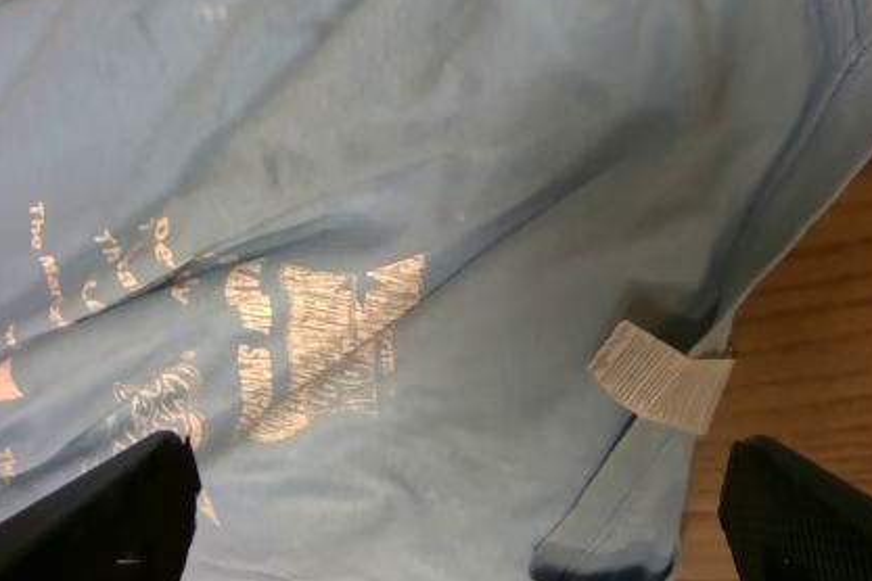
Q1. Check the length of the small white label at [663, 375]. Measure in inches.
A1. Around 1.6 in long.

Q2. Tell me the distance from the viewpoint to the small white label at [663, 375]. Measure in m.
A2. Looks like 0.217 m.

